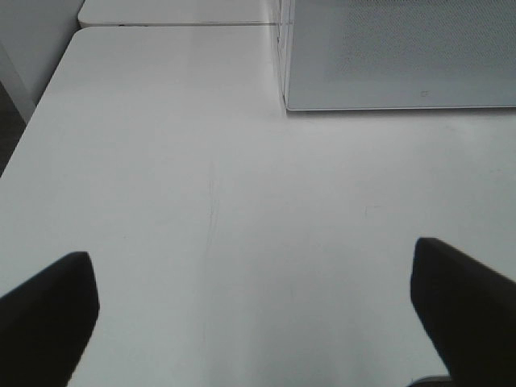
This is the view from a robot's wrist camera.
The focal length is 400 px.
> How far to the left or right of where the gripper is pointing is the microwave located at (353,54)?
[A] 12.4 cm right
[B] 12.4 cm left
A
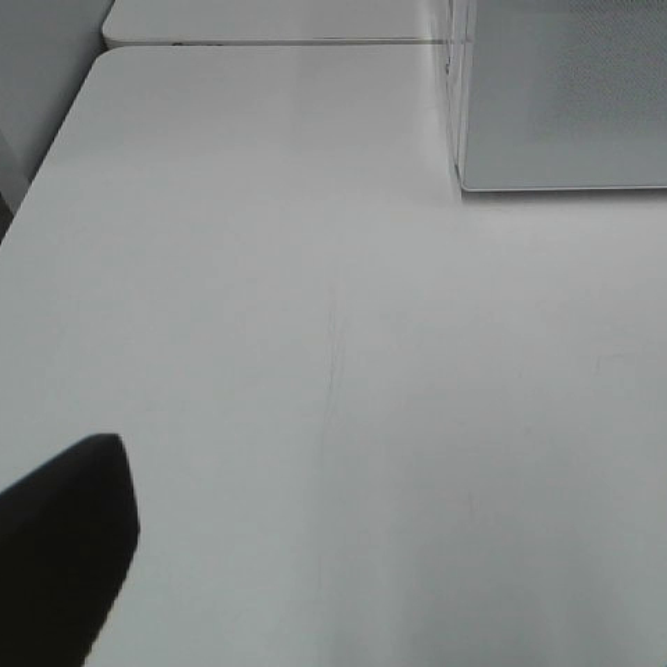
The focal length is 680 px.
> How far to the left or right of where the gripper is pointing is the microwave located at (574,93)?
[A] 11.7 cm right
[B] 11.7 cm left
A
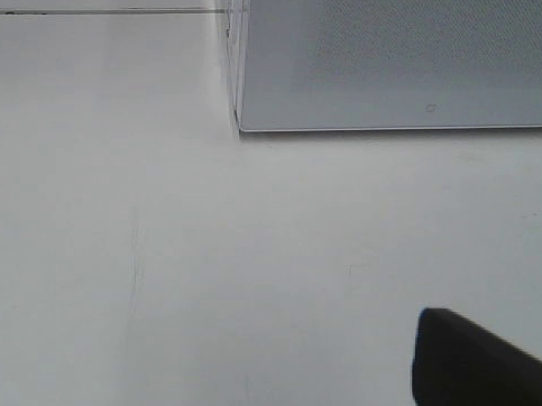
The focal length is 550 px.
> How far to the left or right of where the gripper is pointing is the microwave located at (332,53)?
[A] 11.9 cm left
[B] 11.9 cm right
B
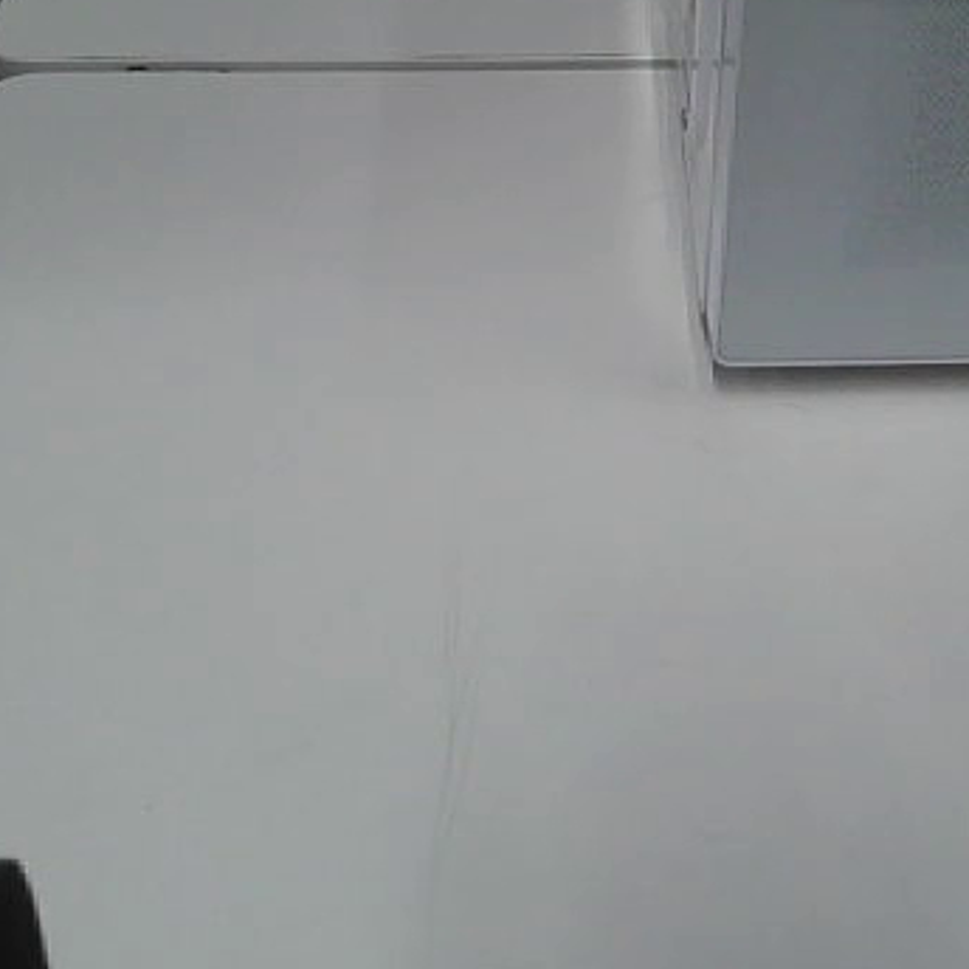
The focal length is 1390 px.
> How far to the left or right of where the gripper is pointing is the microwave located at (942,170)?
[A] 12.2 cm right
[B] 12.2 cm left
A
